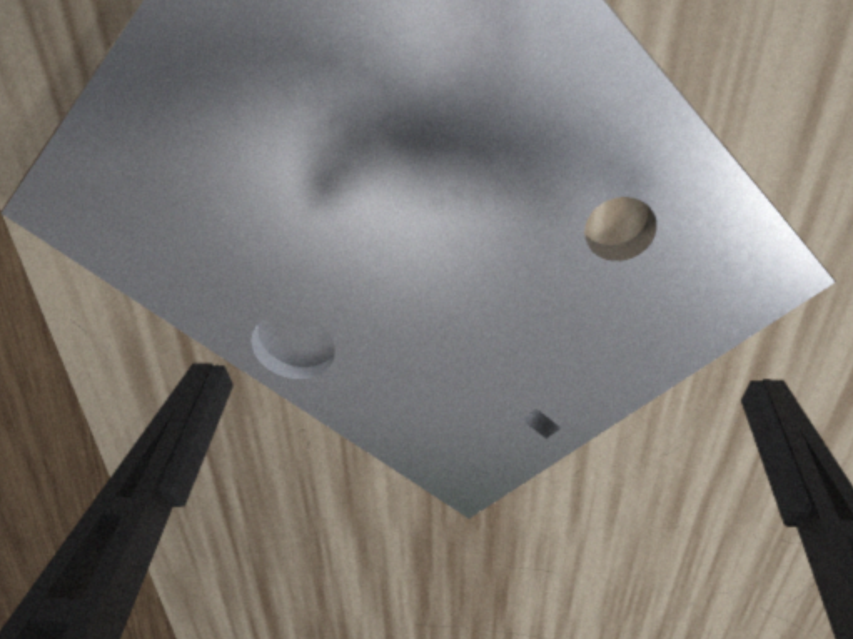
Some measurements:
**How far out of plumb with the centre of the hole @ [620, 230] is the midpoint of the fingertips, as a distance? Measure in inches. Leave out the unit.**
1.3

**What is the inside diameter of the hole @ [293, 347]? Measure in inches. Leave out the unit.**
0.9

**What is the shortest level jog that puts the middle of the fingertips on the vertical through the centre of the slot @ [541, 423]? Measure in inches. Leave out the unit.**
2.2

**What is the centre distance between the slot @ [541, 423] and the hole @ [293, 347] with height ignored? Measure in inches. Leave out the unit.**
2.9

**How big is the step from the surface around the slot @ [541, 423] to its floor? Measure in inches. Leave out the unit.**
0.2

